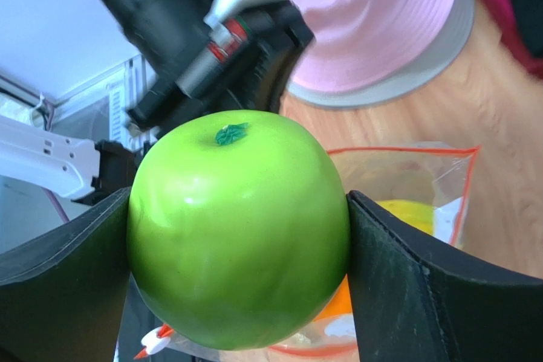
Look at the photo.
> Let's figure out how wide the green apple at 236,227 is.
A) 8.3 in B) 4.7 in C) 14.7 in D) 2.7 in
D
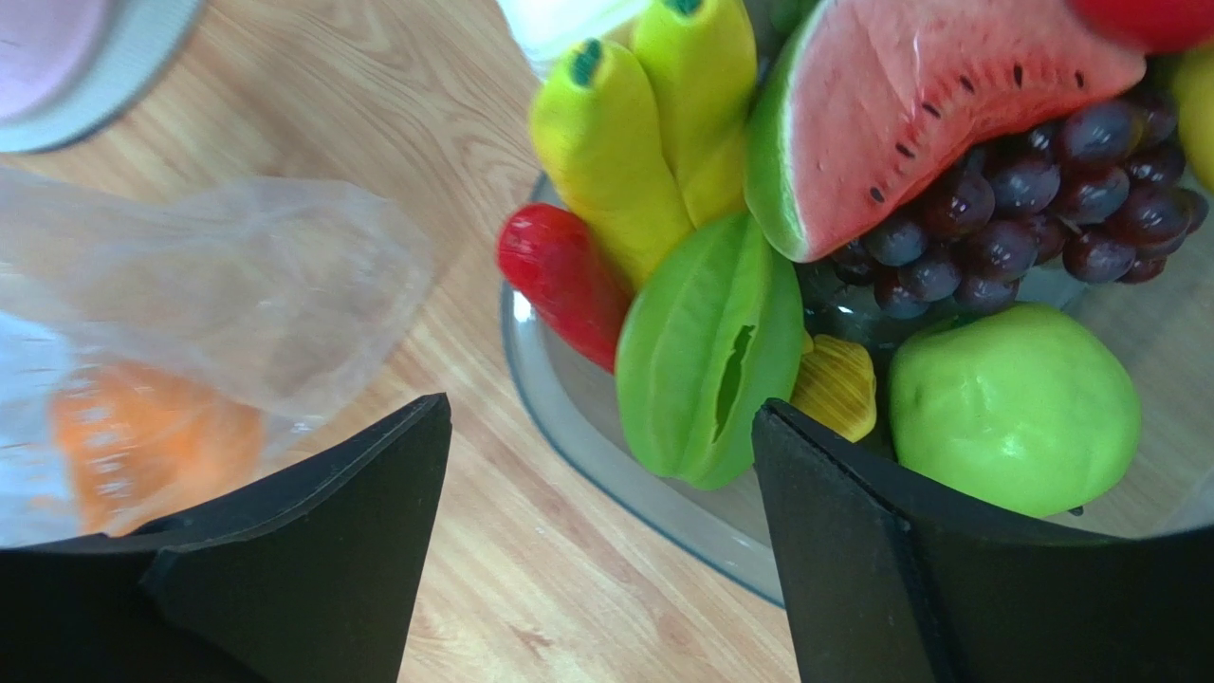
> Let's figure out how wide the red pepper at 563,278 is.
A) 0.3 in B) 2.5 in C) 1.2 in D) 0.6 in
C
